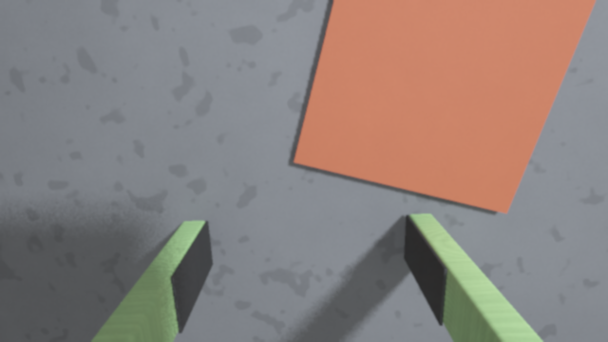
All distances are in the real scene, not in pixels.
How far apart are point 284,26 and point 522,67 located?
2.97 inches

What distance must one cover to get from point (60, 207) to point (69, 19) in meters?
0.064

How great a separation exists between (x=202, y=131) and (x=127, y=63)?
0.031m

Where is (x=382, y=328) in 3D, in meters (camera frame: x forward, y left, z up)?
(0.142, -0.031, -0.062)

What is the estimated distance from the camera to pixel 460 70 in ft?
0.371

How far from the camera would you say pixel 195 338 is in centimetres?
14.2

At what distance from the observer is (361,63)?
112 millimetres

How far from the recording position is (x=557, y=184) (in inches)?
5.02

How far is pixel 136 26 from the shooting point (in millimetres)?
113

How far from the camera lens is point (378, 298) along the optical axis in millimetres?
139

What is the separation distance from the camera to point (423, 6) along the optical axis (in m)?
0.108

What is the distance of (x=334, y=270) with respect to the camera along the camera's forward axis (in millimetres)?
135

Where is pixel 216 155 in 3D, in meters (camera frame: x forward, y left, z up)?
(0.124, 0.030, 0.005)
